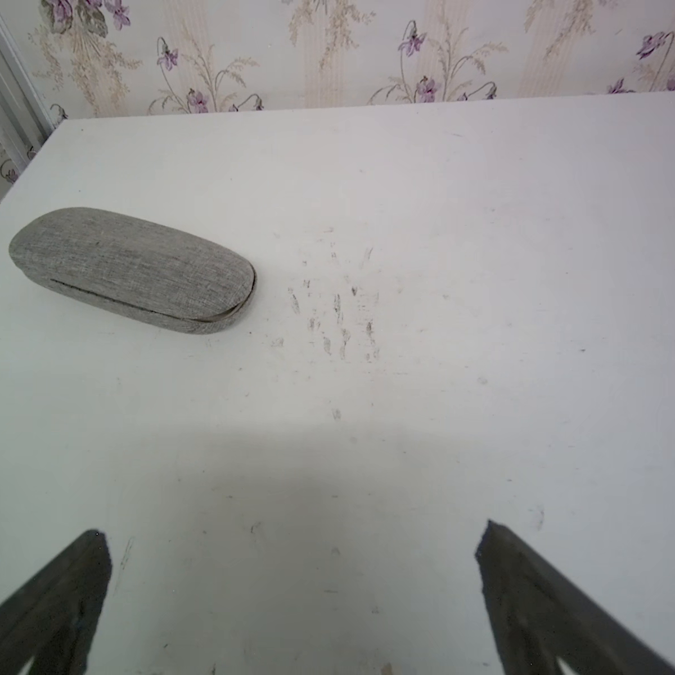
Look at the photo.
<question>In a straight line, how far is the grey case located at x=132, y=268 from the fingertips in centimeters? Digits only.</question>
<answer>18.3</answer>
